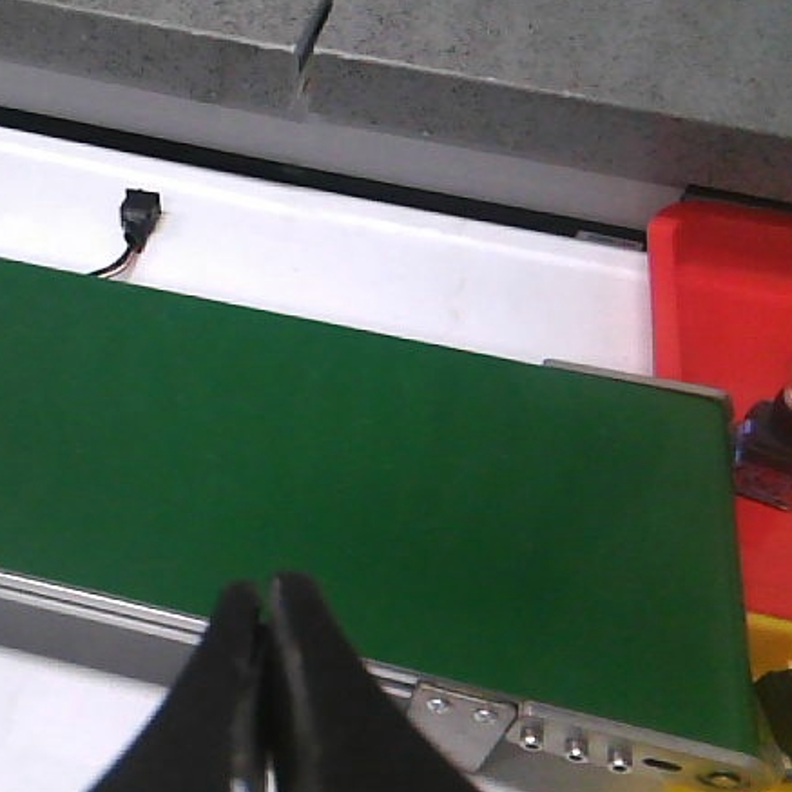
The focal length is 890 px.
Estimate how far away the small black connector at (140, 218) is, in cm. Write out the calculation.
Actual size ≈ 3.5 cm
Endpoints: (140, 191), (140, 251)
Size in pixels = 251 - 191 = 60 px
Distance from the camera = focal length * actual size / size in pixels = 890 * 3.5 / 60 = 51.9 cm
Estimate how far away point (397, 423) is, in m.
0.348
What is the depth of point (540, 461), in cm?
33.9
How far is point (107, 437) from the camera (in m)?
0.342
